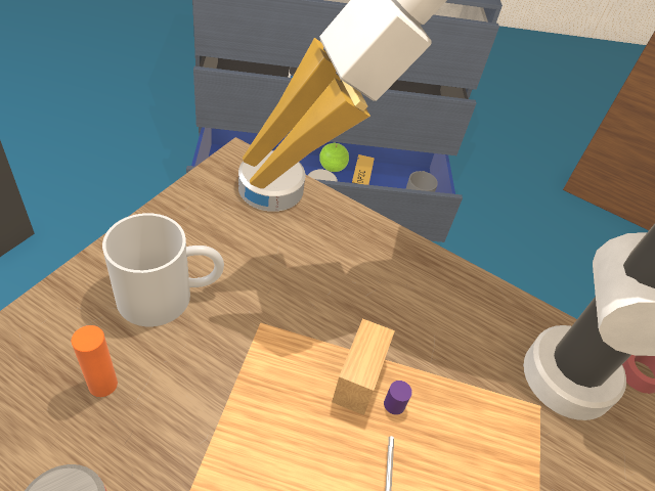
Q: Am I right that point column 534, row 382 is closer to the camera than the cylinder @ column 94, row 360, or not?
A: no
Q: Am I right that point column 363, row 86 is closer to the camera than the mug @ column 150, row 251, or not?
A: yes
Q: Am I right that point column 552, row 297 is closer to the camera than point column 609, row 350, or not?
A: no
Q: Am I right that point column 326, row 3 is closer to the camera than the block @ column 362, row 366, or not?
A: no
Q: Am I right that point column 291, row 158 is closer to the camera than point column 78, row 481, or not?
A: no
